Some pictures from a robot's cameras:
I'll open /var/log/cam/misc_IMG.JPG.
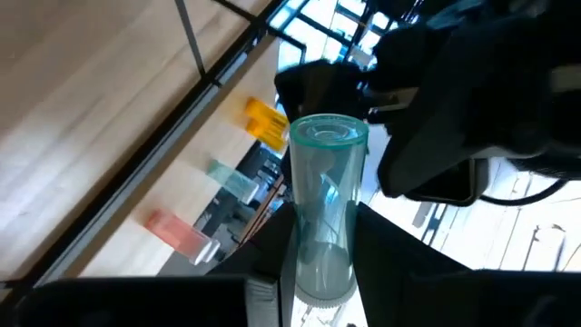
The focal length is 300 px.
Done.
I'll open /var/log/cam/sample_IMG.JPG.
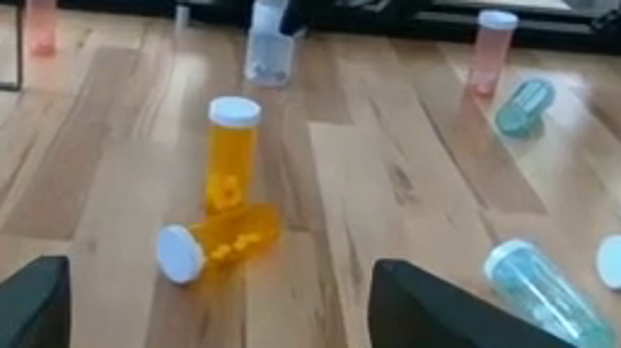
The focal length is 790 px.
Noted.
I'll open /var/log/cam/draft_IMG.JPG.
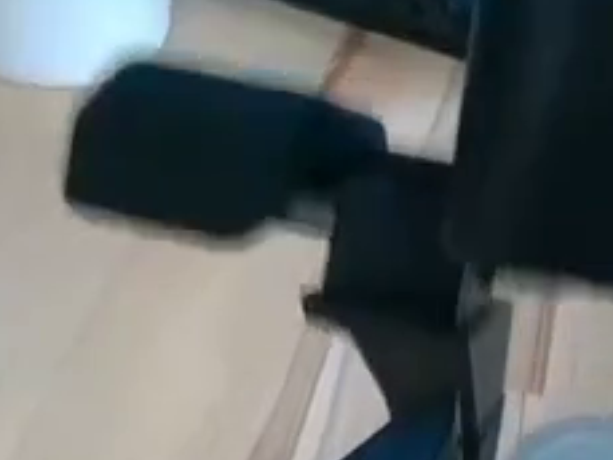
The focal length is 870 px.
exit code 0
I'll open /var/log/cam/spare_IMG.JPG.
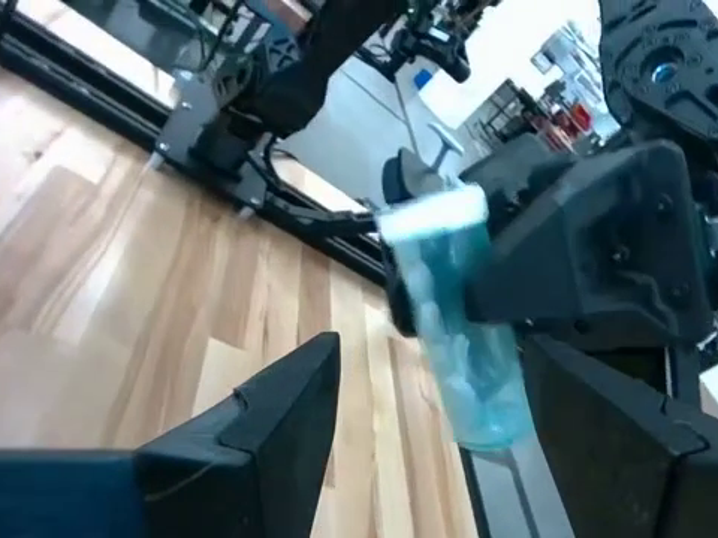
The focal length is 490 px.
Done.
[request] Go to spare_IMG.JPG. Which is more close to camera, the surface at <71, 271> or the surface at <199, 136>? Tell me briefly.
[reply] Looks like the surface at <71, 271>.
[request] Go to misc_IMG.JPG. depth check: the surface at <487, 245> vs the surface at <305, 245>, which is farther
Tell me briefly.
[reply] Farther: the surface at <487, 245>
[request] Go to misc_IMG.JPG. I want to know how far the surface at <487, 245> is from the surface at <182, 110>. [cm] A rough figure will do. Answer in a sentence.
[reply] It comes to 313 cm.
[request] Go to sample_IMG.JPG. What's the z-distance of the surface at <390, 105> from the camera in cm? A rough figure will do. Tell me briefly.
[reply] Looks like 61 cm.
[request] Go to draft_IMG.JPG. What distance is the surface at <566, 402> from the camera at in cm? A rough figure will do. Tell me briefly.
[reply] Somewhere near 34 cm.
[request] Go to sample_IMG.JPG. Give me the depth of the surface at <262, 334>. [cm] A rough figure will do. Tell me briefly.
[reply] 35 cm.
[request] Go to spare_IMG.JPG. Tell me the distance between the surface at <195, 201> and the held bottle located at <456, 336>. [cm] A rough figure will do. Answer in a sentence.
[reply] I get 47 cm.
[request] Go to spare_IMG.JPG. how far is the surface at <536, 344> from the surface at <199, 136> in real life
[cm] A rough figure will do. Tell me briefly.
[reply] Looks like 53 cm.
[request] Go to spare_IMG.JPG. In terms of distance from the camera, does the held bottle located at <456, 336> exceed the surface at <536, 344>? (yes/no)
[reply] yes
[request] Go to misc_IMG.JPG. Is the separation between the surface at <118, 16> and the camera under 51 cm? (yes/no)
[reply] yes
